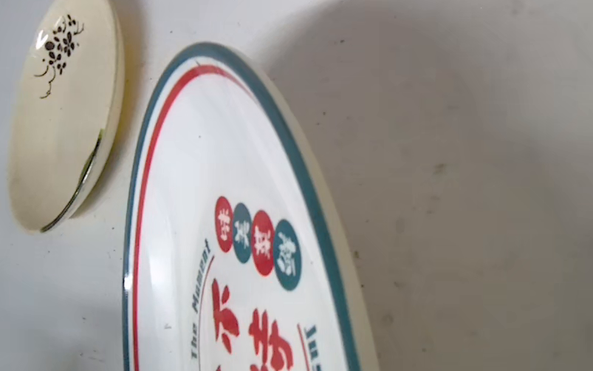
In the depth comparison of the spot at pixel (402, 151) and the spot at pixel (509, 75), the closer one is the spot at pixel (509, 75).
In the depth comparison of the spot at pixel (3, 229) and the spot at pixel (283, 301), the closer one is the spot at pixel (283, 301).
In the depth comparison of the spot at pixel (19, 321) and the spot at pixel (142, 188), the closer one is the spot at pixel (142, 188).
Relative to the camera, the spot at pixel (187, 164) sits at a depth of 18.7 centimetres.
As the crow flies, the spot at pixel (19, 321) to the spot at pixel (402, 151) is 33.2 centimetres.
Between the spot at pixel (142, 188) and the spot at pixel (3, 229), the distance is 28.1 centimetres.
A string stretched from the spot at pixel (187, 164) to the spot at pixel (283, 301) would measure 6.9 centimetres.
